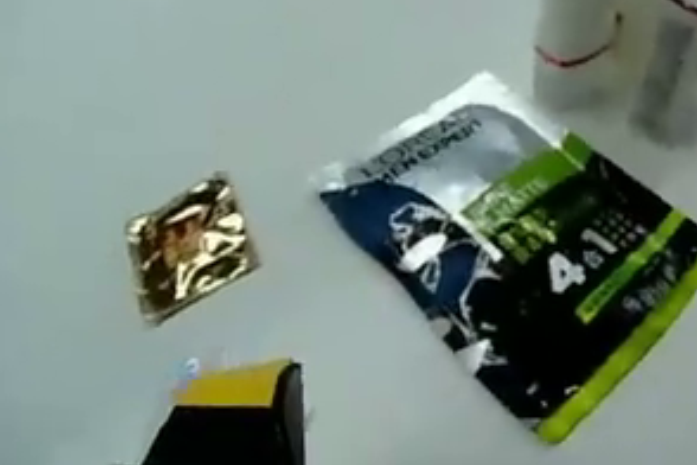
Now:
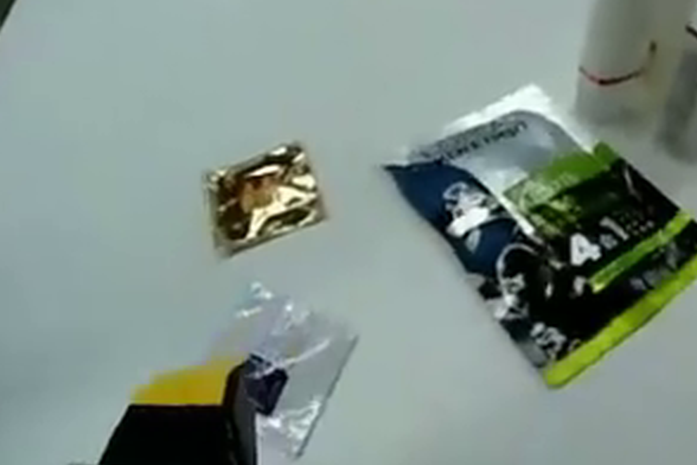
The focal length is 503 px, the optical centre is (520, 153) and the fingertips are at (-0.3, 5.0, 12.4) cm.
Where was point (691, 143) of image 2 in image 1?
[672, 125]
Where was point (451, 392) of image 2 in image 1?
out of view
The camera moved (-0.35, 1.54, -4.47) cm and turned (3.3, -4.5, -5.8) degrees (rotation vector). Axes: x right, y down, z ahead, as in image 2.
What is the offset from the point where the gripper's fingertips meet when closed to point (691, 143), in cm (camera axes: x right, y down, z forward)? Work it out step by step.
In image 1: (672, 125)
Lens distortion: small
Without the rotation = (672, 125) rotated by (-3.3, 4.5, 5.8) degrees = (717, 172)
Parallax in y = 172 - 143 = 29 px
Pixels from centre = 172 - 153 = 19 px
Depth = (focal length × move down - pixels from centre × move ahead) / parallax = (503 × 1.54 - 19 × (-4.47)) / 29 = (774.62 - (-84.93)) / 29 = 859.55 / 29 = 29.6 cm
Right of the camera ≈ 10.5 cm
Down from the camera ≈ -0.6 cm
Offset = (right, down, depth) - fingertips = (10.5, -0.6, 29.6) - (-0.3, 5.0, 12.4) = (10.8, -5.6, 17.2) cm
Is that point where the fingertips would close? no
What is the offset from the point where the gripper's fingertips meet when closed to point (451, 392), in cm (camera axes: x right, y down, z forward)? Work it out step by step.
In image 1: out of view, so can't triangulate
Depth ≈ 18.7 cm
Right of the camera ≈ -2.8 cm
Down from the camera ≈ 9.7 cm
Offset = (right, down, depth) - fingertips = (-2.8, 9.7, 18.7) - (-0.3, 5.0, 12.4) = (-2.5, 4.7, 6.3) cm
Is that point where the fingertips would close? no
